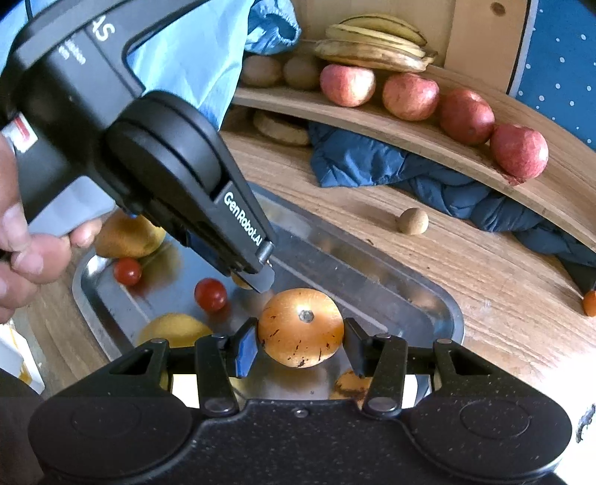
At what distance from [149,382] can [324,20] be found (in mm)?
443

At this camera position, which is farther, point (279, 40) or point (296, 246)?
point (279, 40)

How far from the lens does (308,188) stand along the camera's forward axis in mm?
300

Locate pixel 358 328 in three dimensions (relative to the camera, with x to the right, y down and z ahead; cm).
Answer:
(2.7, 3.3, 12.6)

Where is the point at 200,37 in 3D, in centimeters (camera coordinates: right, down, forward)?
(-13.0, -28.3, 26.0)

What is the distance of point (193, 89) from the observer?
28.7cm

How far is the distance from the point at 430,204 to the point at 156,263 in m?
0.29

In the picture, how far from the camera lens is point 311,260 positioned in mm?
236

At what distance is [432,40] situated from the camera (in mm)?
245

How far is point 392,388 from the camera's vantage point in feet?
0.20

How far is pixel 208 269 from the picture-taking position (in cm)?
22.8

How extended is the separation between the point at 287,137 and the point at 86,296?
302mm

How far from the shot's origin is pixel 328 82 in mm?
269

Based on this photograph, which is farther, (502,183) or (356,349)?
(502,183)

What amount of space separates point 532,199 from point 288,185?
0.886 ft

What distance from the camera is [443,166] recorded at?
0.842 feet

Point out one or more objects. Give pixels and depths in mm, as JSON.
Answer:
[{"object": "metal tray", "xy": [428, 299], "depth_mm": 203}, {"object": "blue cloth", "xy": [409, 179], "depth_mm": 292}, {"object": "orange", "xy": [301, 328], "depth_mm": 128}, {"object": "yellow fruit", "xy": [175, 330], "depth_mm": 136}, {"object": "curved wooden shelf", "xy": [409, 127], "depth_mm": 272}, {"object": "mango", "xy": [129, 235], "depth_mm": 197}]

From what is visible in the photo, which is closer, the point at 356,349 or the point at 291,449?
the point at 291,449
